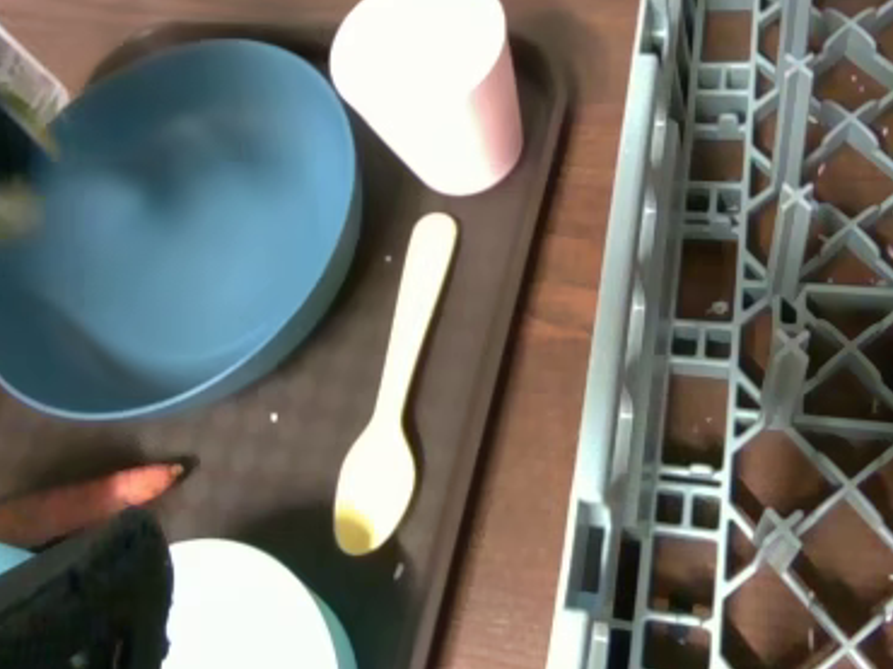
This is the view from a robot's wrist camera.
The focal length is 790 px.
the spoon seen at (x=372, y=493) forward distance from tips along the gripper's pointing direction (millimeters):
191
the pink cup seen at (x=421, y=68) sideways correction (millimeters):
left by 52
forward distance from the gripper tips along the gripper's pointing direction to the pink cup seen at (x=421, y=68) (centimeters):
26.8
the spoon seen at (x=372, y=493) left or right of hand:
left
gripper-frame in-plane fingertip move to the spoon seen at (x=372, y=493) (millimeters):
left by 72 and down by 146
